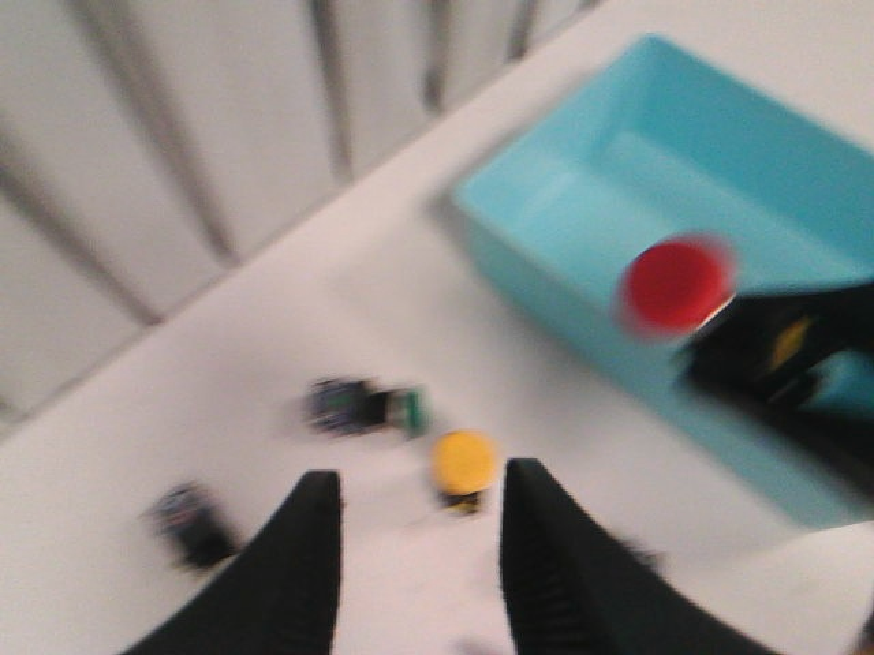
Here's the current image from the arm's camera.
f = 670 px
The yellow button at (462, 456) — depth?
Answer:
39.7 cm
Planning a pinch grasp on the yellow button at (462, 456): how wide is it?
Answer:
3.6 cm
